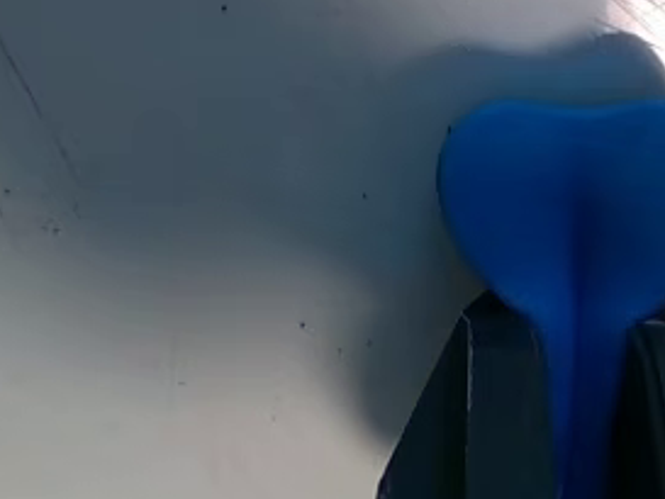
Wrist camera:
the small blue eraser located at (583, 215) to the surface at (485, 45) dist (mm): 29
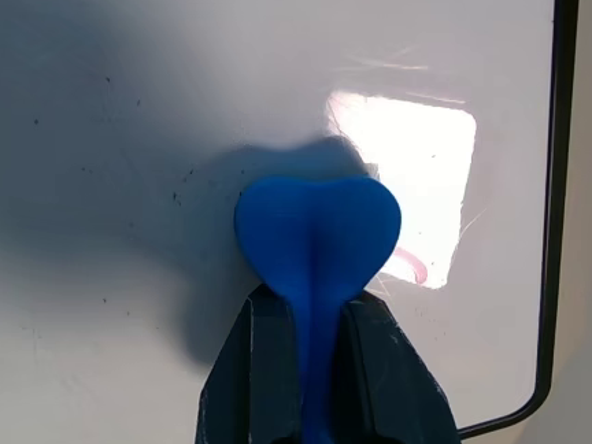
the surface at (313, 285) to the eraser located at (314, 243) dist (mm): 9
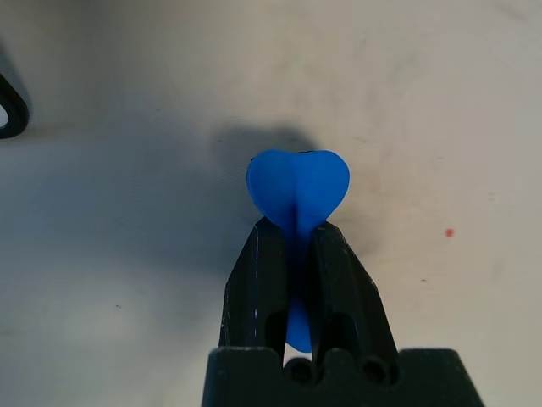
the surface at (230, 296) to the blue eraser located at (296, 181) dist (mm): 44
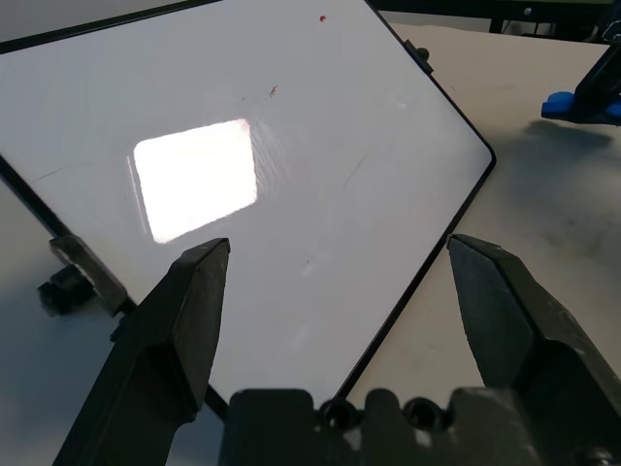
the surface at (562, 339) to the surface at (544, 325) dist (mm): 4
